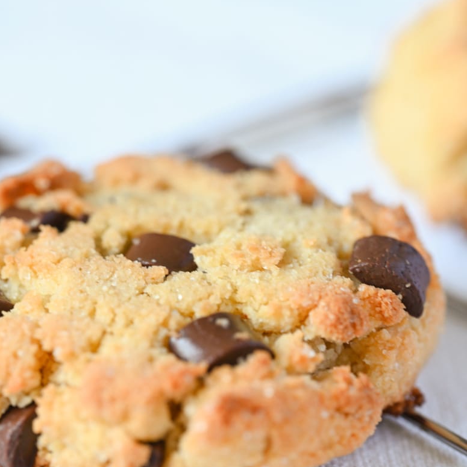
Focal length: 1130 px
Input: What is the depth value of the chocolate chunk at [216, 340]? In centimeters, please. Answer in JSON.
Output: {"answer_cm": 12.6}
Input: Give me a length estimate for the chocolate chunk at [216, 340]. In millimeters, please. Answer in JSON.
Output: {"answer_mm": 11}
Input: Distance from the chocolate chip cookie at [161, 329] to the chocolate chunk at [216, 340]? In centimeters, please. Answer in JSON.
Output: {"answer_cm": 0.7}
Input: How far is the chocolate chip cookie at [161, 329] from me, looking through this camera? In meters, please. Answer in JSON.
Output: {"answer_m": 0.130}
